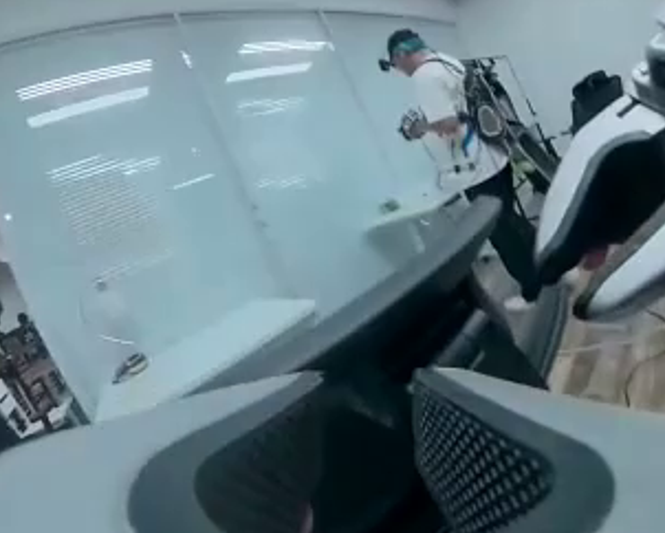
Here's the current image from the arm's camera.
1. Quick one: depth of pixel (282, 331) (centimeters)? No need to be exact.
113 cm.
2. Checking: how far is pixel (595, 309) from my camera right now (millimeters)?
109 mm.
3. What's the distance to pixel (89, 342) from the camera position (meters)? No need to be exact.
1.27 m.
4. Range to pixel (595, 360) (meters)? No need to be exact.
1.14 m.
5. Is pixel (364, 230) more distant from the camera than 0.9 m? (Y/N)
Y.
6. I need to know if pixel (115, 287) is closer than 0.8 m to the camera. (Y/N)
N.
